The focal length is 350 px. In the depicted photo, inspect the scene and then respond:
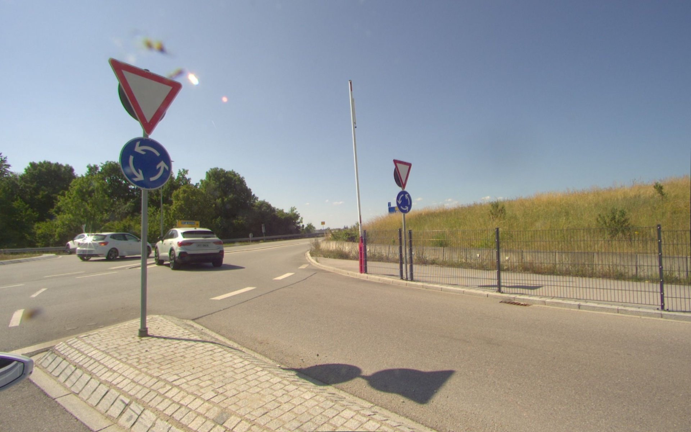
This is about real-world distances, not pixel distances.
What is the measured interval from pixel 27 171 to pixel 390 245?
65487mm

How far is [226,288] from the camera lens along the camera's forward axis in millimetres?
8699

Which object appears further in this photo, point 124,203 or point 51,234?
point 124,203

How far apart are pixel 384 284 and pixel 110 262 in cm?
1392

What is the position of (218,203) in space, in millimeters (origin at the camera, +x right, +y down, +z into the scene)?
(-22212, -3243, 61858)

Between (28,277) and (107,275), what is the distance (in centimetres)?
232

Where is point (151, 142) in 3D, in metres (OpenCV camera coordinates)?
(-2.31, -0.92, 4.19)

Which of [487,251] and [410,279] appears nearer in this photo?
[410,279]

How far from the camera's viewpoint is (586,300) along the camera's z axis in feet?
23.0

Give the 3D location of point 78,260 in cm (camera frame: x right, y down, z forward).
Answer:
(-1322, 182, 1749)

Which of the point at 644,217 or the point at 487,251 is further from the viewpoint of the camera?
the point at 644,217

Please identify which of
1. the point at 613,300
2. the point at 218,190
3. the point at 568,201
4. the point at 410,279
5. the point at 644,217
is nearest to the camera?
the point at 613,300

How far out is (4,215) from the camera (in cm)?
4090

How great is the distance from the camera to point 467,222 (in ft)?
62.3

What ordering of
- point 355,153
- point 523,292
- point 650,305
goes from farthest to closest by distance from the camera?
1. point 355,153
2. point 523,292
3. point 650,305

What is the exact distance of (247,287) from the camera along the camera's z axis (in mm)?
8783

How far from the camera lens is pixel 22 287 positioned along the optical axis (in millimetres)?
9105

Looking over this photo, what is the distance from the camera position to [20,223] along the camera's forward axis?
42.0 meters

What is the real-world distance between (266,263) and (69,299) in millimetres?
8214

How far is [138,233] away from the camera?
4255cm

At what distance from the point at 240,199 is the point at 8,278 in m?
56.3

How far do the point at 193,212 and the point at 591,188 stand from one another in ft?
149

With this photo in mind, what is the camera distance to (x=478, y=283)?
927 centimetres
